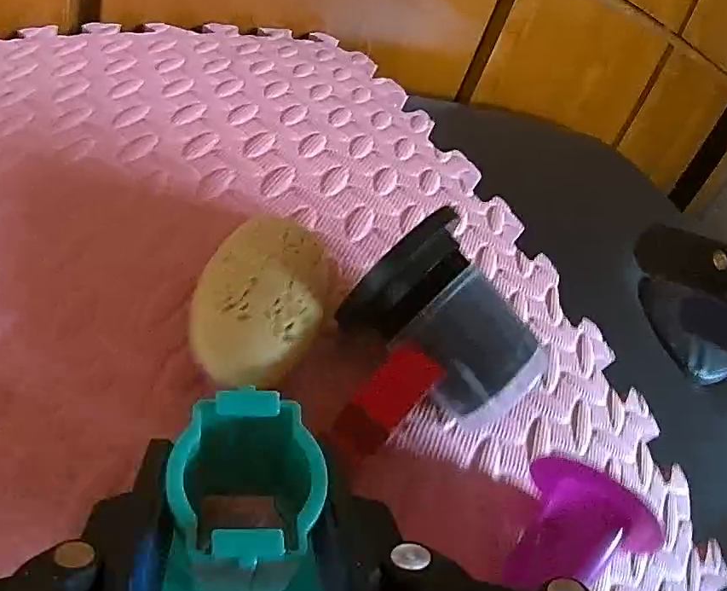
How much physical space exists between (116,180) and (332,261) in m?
0.102

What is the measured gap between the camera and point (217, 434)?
10.9cm

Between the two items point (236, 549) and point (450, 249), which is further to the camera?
point (450, 249)

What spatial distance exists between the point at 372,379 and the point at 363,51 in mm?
384

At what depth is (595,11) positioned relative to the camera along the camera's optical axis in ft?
1.711

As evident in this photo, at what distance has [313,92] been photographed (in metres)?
0.324

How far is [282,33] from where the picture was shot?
1.250 feet

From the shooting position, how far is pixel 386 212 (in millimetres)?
261

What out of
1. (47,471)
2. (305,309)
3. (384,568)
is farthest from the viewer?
(305,309)

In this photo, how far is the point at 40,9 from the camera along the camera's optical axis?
0.277m

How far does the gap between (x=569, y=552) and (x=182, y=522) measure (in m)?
0.116

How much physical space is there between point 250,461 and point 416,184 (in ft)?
0.685

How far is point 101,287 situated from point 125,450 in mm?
64

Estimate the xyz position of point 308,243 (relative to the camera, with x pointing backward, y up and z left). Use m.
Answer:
(-0.188, 0.019, 0.020)

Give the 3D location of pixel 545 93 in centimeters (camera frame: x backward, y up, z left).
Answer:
(-59.4, 24.6, -23.6)

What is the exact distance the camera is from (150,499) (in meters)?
0.082

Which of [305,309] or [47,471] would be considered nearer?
[47,471]

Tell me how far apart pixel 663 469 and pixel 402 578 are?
21.5 centimetres

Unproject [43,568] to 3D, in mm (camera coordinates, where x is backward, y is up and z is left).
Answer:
(-57, -39, 44)

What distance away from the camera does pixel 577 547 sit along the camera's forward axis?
0.136m

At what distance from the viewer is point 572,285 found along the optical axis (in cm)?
33.0

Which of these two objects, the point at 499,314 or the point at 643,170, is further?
the point at 643,170

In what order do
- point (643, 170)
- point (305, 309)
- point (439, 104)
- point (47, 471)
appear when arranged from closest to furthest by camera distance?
point (47, 471) < point (305, 309) < point (439, 104) < point (643, 170)
